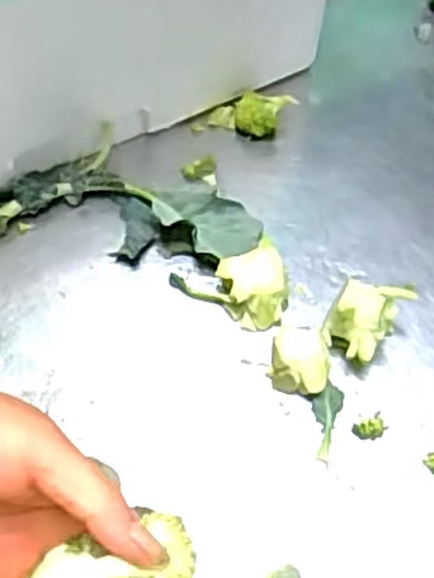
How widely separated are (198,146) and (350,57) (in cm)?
15.3

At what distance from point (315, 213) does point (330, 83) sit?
0.13 metres

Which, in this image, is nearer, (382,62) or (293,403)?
(293,403)

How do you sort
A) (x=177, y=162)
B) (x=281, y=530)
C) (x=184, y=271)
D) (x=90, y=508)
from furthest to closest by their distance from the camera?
1. (x=177, y=162)
2. (x=184, y=271)
3. (x=281, y=530)
4. (x=90, y=508)

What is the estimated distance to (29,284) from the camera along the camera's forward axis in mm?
530

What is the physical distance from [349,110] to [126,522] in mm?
421

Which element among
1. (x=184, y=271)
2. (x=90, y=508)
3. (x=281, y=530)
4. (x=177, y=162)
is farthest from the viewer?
(x=177, y=162)

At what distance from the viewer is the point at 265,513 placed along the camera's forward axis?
465mm

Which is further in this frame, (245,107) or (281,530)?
(245,107)

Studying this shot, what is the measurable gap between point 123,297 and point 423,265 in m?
0.21

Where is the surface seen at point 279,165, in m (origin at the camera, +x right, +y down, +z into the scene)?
(0.048, -0.094, 0.585)

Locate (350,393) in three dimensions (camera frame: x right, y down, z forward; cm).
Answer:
(8.7, 6.8, 49.5)

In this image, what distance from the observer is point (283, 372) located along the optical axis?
0.47 metres

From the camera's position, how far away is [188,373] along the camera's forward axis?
0.51 metres

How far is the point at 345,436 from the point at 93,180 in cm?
25.1

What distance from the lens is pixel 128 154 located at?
1.972 feet

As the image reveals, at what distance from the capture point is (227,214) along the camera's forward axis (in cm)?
54.3

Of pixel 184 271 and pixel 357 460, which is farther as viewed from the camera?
pixel 184 271

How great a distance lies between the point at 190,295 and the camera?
527 mm

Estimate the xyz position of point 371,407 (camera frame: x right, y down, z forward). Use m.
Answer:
(0.099, 0.076, 0.486)

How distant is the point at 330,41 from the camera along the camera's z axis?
63.6 cm

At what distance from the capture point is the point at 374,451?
47.3 centimetres

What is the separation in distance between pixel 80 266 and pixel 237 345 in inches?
4.90
